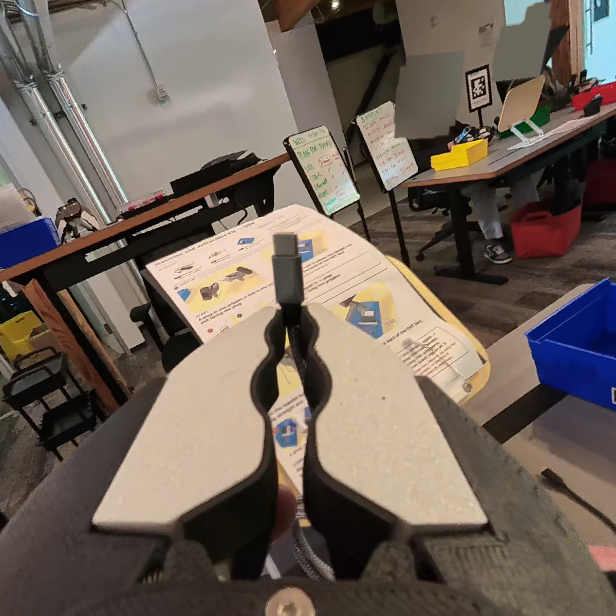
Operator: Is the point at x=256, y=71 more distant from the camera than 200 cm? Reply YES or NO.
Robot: YES
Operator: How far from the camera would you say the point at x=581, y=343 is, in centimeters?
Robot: approx. 71.2 cm
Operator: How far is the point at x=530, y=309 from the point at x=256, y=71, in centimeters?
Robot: approx. 389.3 cm
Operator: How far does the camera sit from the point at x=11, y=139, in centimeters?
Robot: approx. 312.6 cm
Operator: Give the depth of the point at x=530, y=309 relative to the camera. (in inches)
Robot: approx. 87.4 in
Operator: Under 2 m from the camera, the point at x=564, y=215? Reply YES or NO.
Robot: NO
